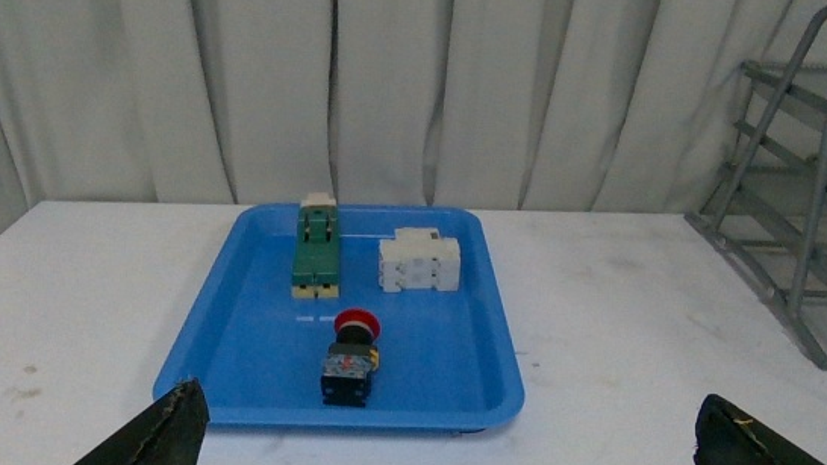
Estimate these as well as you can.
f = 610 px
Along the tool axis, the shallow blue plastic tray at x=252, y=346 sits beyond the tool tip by 33.7 cm.
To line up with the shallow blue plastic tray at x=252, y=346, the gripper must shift left.
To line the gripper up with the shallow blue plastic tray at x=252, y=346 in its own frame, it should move 12.3 cm to the left and 25.3 cm down.
